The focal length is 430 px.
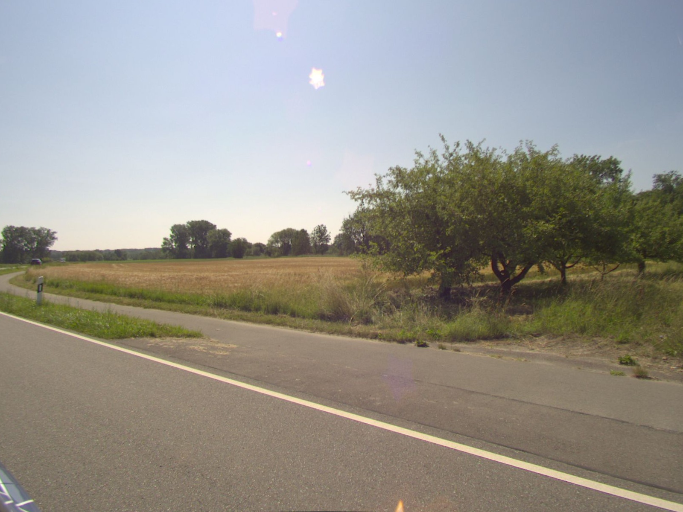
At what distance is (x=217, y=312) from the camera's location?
1335 cm

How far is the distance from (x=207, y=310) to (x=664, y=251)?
2217 cm

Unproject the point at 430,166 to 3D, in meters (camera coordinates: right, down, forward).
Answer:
(3.06, -3.01, 14.84)

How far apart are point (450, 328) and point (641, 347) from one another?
347 centimetres

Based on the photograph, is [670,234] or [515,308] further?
[670,234]

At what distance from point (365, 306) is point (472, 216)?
16.3 feet

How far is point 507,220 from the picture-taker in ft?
46.2

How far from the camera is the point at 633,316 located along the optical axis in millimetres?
9622

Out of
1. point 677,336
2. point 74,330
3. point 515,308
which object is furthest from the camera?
point 515,308

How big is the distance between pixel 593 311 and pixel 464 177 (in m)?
6.98

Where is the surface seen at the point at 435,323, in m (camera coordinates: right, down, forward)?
(2.18, 1.53, 9.99)

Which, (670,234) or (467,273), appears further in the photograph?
(670,234)

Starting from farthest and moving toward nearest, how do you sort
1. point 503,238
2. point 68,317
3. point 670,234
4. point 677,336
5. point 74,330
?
point 670,234 → point 503,238 → point 68,317 → point 74,330 → point 677,336

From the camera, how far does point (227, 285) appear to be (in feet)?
69.0

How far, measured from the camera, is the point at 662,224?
75.9 feet

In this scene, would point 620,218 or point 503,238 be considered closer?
point 503,238

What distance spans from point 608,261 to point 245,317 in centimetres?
1566

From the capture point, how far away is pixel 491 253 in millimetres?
12794

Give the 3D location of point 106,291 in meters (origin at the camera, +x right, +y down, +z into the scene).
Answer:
(-11.72, 1.71, 20.88)

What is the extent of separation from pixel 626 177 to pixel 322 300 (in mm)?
15107

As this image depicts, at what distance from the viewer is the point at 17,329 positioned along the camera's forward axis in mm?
9641

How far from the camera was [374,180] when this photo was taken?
1363 centimetres

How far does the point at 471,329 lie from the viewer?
8852 mm
